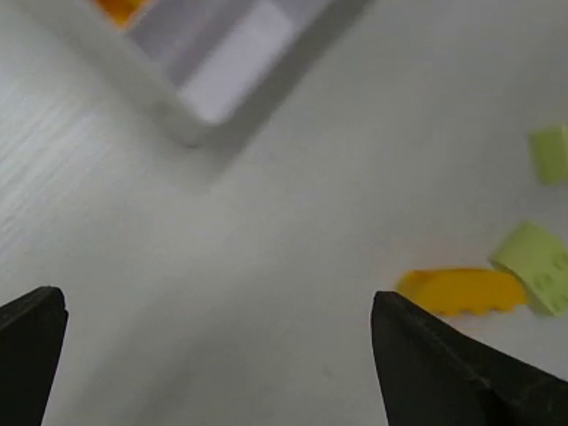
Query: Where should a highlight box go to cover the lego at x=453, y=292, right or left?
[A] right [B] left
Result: A
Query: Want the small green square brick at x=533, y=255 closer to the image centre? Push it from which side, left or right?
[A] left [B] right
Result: B
